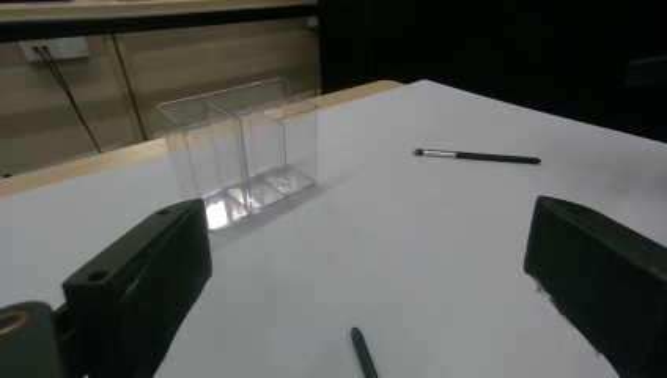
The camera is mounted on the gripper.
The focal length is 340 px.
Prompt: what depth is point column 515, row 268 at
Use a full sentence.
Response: The z-distance from the camera to point column 515, row 268 is 27.0 centimeters.

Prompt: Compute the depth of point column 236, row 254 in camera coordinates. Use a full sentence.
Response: Looking through the camera, point column 236, row 254 is about 27.7 centimeters away.

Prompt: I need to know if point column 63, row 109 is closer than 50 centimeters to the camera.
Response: No.

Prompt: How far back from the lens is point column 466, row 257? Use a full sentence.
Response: From the lens, point column 466, row 257 is about 27.9 centimeters away.

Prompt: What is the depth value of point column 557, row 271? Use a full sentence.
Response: The estimated depth of point column 557, row 271 from the camera is 8.2 centimeters.

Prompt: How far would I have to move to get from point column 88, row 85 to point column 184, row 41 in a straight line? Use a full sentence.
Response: In the real scene, point column 88, row 85 and point column 184, row 41 are separated by 39.7 centimeters, point to point.

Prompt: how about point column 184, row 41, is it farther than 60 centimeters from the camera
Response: Yes.

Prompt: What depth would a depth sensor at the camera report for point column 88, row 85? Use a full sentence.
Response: Seen from the camera, point column 88, row 85 lies at a depth of 121.2 centimeters.

